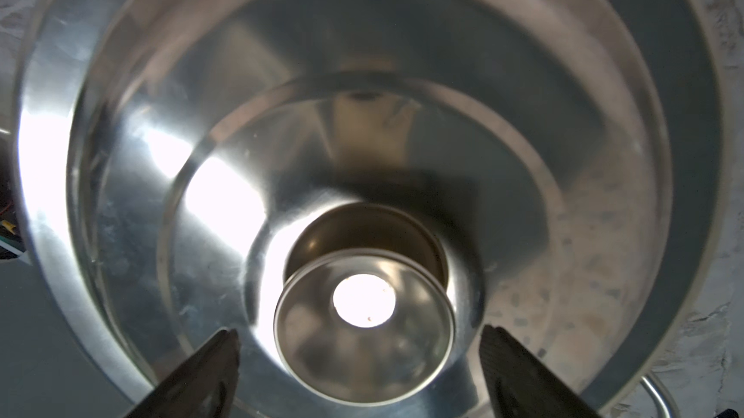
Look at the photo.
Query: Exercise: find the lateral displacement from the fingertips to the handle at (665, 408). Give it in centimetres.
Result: right 13.3 centimetres
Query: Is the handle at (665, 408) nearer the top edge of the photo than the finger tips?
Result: no
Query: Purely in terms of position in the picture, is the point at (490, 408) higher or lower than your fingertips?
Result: lower
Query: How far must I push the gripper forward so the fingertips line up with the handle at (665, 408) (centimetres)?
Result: 1.0 centimetres
